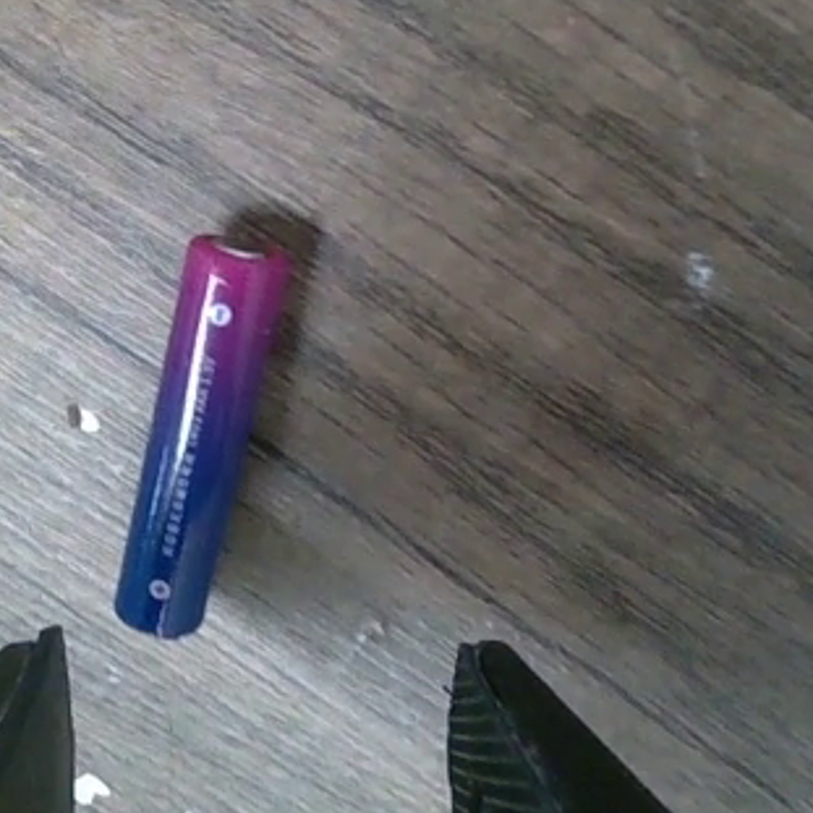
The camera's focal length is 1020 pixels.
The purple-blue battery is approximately 0.4 inches in width.
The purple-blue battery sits 3.9 inches from the camera.
